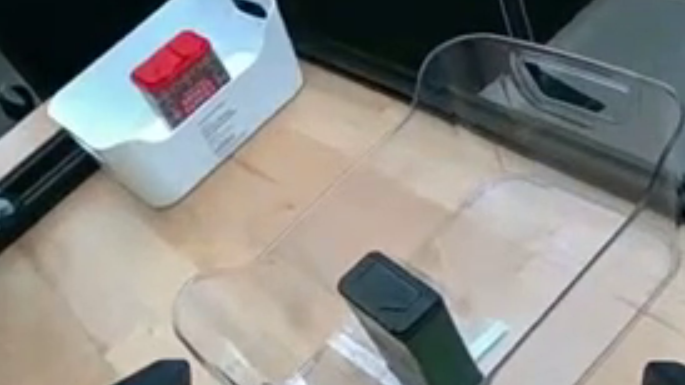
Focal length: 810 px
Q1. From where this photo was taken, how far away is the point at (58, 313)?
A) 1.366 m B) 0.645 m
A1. B)

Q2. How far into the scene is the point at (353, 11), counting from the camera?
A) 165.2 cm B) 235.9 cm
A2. A)

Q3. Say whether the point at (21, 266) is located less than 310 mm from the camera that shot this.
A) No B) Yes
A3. A)

